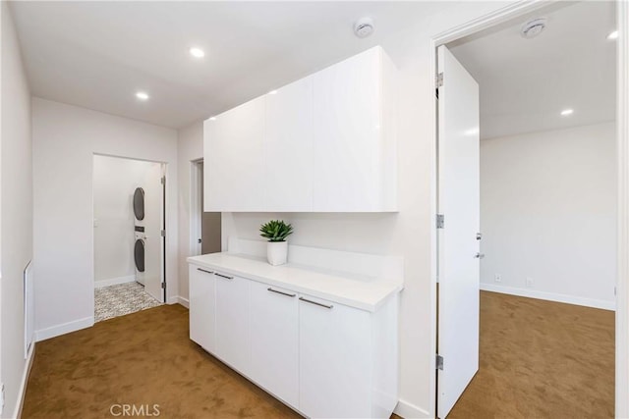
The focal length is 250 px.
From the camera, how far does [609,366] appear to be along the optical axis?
2.20 meters

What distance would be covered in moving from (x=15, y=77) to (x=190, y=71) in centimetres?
110

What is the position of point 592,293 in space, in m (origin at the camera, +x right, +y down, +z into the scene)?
(3.89, 1.19, 3.55)

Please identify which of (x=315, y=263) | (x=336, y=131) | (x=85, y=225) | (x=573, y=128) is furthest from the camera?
(x=573, y=128)

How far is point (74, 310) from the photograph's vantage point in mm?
2938

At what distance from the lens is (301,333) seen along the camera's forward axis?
1617 millimetres

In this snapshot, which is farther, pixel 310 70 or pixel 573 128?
pixel 573 128

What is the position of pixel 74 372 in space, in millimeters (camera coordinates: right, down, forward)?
(-2052, 1393, 2160)

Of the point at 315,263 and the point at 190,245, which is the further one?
the point at 190,245

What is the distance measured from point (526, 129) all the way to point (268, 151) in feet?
13.0

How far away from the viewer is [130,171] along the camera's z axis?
4.71 metres

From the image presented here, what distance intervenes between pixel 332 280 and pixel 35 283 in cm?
326

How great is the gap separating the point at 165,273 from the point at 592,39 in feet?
16.5

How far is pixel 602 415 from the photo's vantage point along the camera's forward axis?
1.68m

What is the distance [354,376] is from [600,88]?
3481 mm

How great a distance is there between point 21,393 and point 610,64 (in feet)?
16.5

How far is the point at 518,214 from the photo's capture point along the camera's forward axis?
13.3 ft

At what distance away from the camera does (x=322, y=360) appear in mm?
1518

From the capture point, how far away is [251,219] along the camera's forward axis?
2.78 meters

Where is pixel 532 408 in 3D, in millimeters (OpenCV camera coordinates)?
(1502, 1377, 1746)

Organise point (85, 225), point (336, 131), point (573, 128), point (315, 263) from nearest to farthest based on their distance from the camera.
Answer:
1. point (336, 131)
2. point (315, 263)
3. point (85, 225)
4. point (573, 128)

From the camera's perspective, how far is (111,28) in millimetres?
1708

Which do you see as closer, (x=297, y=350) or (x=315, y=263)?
(x=297, y=350)
